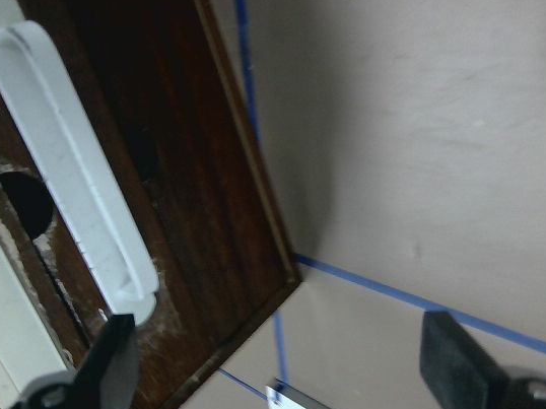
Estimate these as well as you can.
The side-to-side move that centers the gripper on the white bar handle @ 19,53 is 12 cm left.
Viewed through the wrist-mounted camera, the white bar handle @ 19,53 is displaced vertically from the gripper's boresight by 9 cm up.
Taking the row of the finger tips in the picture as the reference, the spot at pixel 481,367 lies below it.
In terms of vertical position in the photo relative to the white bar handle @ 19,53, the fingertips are further down.
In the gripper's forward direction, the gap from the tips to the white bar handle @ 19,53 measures 9 cm.
